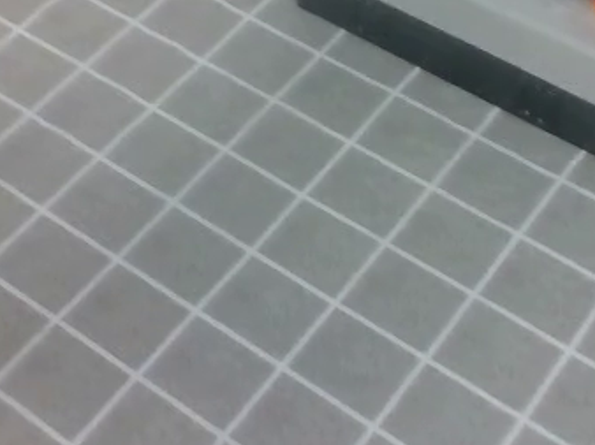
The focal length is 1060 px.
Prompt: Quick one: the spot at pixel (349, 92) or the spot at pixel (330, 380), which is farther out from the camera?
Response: spot at pixel (349, 92)

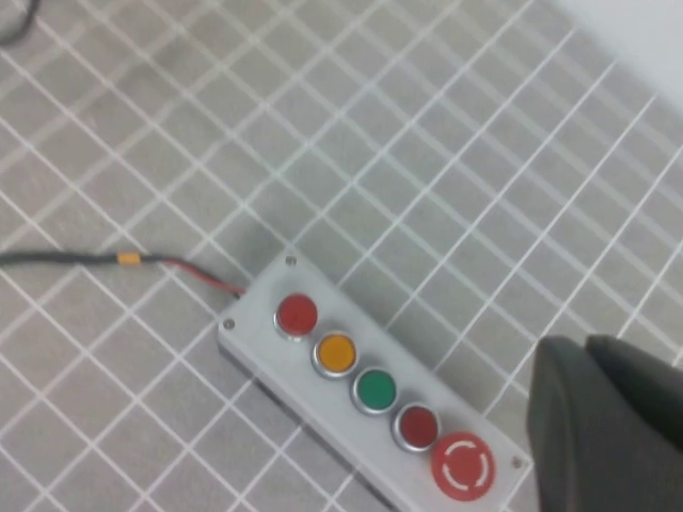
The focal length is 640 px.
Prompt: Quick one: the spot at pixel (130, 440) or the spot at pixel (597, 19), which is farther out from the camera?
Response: spot at pixel (597, 19)

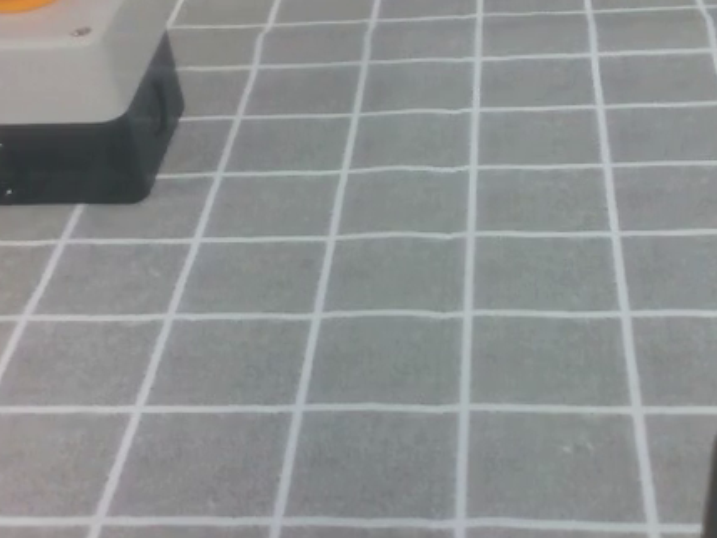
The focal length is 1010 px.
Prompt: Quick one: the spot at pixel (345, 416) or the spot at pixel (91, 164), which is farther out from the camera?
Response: spot at pixel (91, 164)

